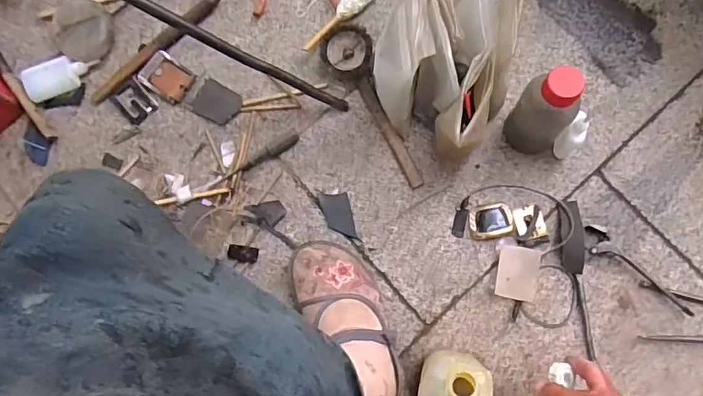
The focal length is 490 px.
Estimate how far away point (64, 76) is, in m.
0.654
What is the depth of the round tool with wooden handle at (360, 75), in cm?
65.0
